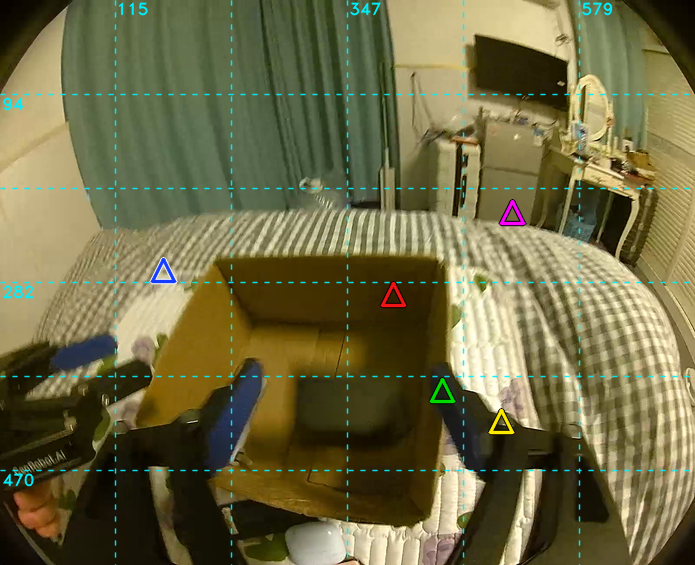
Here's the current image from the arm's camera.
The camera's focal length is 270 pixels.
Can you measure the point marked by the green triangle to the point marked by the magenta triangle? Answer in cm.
180.5
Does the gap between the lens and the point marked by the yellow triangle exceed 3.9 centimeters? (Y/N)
Y
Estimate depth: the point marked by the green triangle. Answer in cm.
10.0
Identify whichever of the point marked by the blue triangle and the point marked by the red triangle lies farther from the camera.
point marked by the blue triangle
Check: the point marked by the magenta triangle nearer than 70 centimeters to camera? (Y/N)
N
